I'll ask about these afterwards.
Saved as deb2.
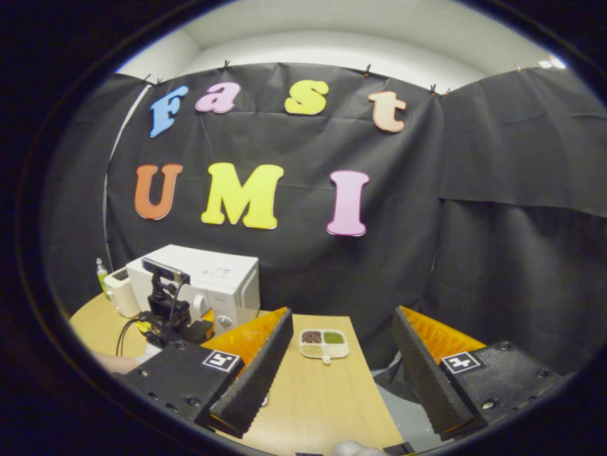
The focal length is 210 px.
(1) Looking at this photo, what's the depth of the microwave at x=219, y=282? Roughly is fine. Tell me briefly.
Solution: About 20 inches from the camera.
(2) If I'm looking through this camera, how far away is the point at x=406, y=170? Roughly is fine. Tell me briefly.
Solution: 31 inches.
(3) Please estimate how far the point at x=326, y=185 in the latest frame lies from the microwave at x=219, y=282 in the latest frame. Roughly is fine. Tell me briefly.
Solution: About 23 inches.
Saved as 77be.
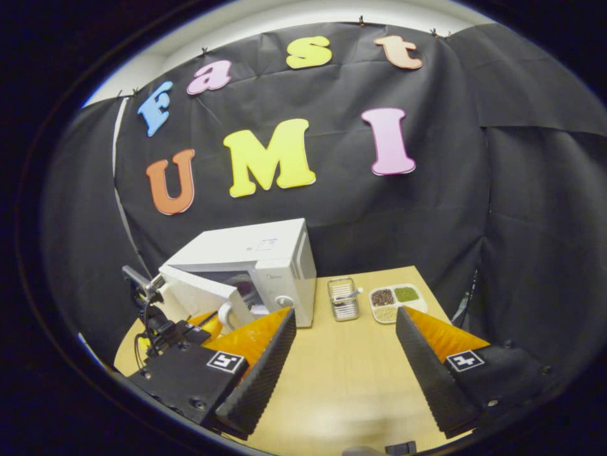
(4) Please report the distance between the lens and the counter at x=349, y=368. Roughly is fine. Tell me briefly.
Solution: 13 inches.
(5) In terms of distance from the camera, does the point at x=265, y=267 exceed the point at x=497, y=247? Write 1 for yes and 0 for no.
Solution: 0
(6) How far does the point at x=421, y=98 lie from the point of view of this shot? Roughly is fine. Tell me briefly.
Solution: 21 inches.
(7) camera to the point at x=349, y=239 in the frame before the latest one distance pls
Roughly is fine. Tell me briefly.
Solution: I'd estimate 33 inches.
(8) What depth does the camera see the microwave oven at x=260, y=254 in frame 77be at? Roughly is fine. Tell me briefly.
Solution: It's about 18 inches away.
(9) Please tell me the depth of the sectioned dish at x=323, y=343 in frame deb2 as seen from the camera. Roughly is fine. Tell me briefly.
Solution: Its depth is about 21 inches.
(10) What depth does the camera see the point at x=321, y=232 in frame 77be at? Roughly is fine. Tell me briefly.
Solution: Looks like 31 inches.
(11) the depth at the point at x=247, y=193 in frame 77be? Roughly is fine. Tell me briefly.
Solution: Roughly 31 inches.
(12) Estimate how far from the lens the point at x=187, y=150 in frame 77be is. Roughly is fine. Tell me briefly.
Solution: About 28 inches from the camera.
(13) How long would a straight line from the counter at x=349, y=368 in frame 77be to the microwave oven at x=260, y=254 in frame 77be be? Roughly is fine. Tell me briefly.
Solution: approx 14 inches
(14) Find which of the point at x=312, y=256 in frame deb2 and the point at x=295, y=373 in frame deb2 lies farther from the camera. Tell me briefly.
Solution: The point at x=312, y=256 in frame deb2 is more distant.
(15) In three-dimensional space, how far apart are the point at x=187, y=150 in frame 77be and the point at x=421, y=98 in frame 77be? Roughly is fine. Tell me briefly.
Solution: ~39 inches
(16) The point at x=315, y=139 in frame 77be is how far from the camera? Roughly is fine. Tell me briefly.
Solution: Close to 27 inches.
